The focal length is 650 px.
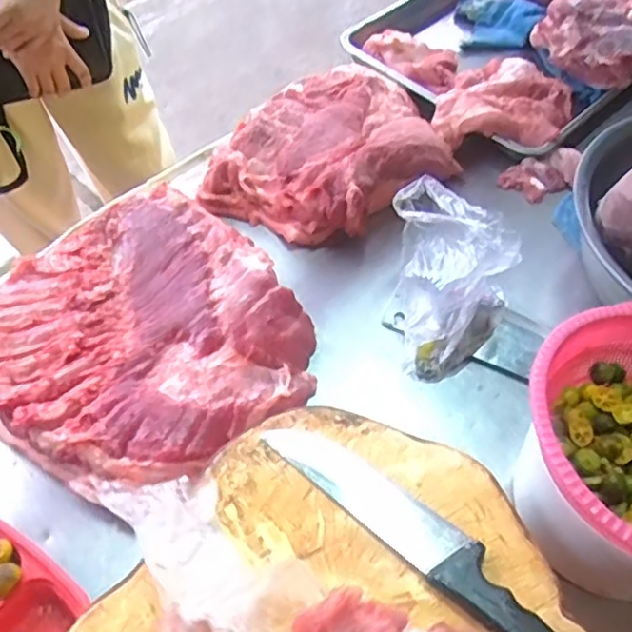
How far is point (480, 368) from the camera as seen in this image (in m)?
0.74

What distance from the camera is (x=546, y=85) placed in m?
0.97

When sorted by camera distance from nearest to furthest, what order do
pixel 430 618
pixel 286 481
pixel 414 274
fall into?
pixel 430 618 < pixel 286 481 < pixel 414 274

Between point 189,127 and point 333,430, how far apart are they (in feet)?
5.98

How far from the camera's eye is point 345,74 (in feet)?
3.10

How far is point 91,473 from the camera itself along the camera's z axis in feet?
2.00

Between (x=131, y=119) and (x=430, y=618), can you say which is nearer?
(x=430, y=618)

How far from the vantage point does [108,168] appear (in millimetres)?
1276

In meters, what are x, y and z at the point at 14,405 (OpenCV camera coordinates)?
(-0.294, 0.088, 0.631)

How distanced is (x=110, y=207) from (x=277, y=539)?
1.509 feet

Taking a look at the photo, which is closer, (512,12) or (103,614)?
(103,614)

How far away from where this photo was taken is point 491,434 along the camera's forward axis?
72.5 centimetres

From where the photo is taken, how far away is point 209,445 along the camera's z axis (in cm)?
62.8

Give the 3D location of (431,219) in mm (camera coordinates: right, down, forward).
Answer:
(124, -103, 693)

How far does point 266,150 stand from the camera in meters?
0.85

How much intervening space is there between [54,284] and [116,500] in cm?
33.2

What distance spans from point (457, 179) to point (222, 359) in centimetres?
43.8

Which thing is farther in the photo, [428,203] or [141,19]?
[141,19]

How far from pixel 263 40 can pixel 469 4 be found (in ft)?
4.90

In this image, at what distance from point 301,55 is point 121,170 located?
1286mm

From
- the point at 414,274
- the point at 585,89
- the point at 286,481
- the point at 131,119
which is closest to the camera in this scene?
the point at 286,481

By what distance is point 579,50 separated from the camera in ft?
3.21

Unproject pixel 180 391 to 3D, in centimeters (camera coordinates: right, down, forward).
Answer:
(-13.7, 7.6, 65.2)
